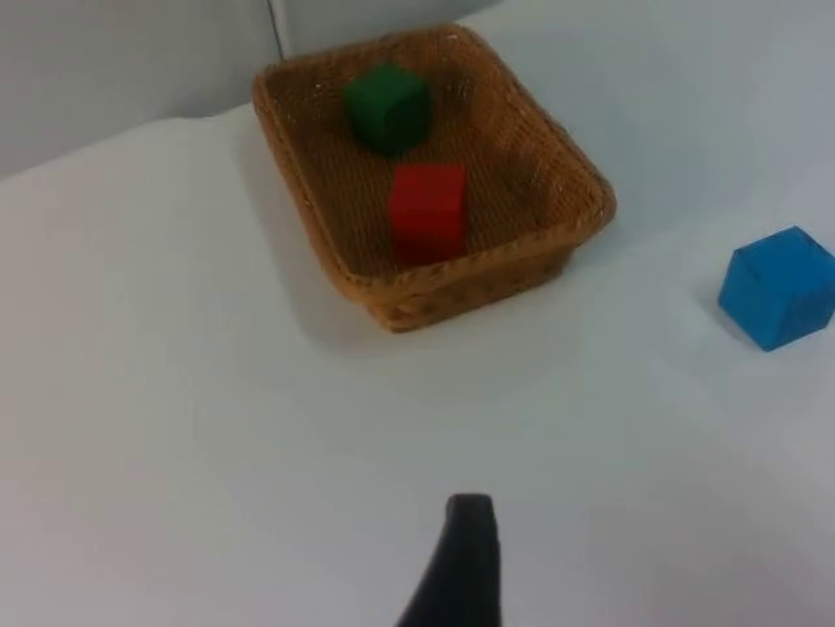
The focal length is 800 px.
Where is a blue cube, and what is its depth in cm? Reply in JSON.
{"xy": [780, 286], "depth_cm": 48.0}
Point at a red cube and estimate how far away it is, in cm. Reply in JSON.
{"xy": [427, 210], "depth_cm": 52.7}
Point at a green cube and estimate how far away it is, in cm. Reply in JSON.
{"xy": [386, 107], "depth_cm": 61.6}
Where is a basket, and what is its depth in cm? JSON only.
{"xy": [574, 170], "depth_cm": 54.3}
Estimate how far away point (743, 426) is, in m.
0.474
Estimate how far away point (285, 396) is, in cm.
51.0
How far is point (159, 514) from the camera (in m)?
0.459
